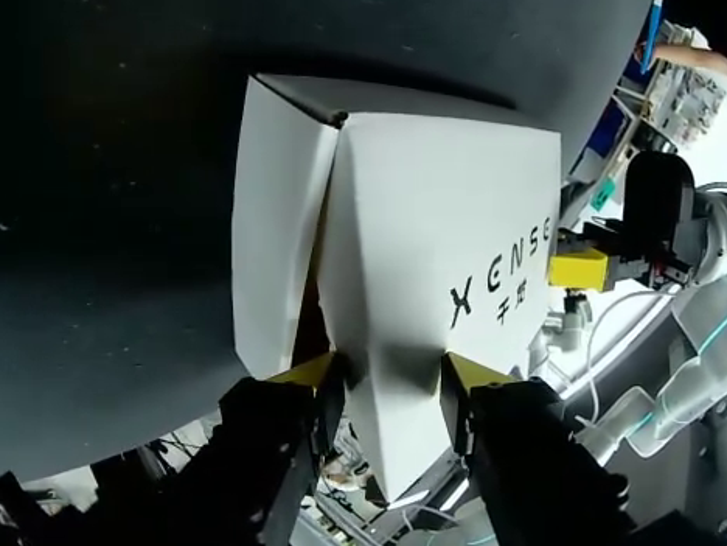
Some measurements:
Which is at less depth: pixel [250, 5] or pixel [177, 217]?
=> pixel [250, 5]
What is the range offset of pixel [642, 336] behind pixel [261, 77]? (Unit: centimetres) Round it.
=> around 331 cm
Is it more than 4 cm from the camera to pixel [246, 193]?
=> yes
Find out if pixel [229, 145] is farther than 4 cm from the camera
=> yes
